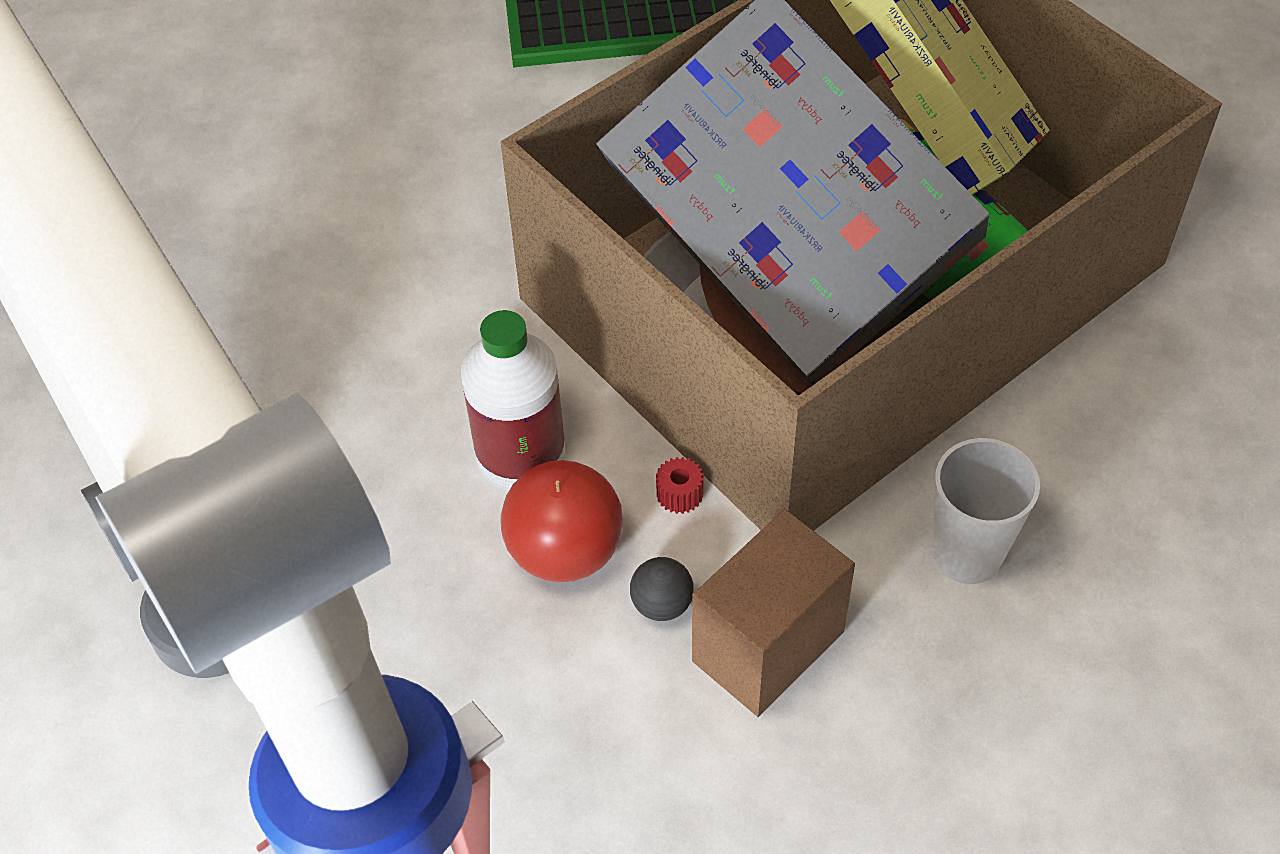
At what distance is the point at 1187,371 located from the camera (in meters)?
1.246

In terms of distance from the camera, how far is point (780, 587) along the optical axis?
3.423ft

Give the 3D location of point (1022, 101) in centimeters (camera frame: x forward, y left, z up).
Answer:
(121.1, -27.5, 23.4)

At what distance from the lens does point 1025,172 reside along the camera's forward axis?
1361mm

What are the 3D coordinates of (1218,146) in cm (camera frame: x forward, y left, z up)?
(137.7, -47.2, 22.9)

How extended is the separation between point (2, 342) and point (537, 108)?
1.536 feet

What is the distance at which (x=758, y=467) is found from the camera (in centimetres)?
111.9

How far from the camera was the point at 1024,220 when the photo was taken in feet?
4.367

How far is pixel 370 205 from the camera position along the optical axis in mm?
1360

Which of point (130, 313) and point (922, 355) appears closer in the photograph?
point (130, 313)

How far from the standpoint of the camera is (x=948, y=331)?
110.4 centimetres

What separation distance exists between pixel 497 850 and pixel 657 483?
0.276 meters

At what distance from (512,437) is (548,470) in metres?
0.041

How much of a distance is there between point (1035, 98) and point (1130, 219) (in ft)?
0.533

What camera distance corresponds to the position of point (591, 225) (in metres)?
1.118

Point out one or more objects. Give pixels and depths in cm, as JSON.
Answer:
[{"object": "box", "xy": [771, 611], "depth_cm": 103.4}, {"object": "cup", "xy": [982, 494], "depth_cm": 114.1}]

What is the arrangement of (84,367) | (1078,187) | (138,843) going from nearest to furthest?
(84,367), (138,843), (1078,187)

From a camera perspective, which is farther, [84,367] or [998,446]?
[998,446]
